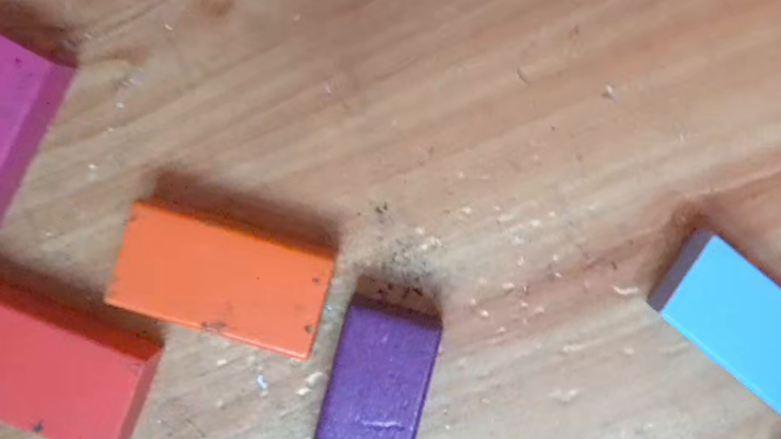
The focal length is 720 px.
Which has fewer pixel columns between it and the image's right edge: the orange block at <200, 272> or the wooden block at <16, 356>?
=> the orange block
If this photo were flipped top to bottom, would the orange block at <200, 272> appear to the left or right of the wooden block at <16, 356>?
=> right
